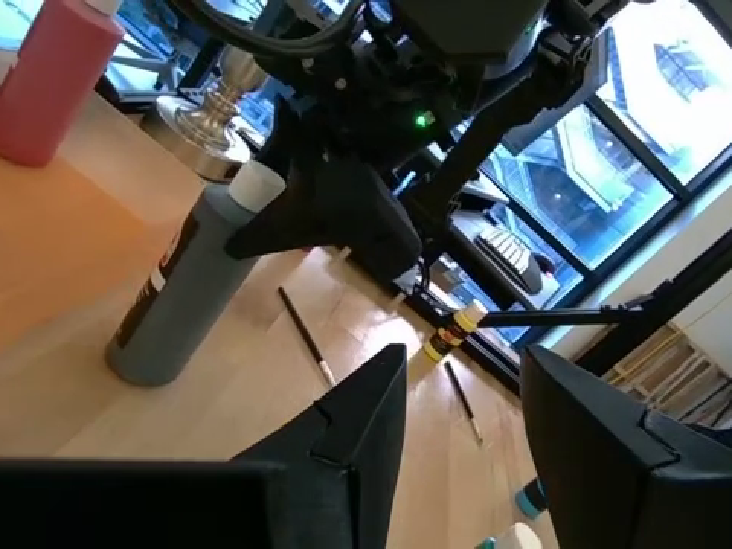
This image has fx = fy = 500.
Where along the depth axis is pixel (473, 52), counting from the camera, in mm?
~195 millimeters
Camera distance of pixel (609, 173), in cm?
~332 centimeters
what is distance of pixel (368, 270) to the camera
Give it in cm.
~76 centimeters
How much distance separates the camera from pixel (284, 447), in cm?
~6 centimeters
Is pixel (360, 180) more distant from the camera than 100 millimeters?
Yep
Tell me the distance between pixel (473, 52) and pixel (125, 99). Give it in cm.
~53 centimeters
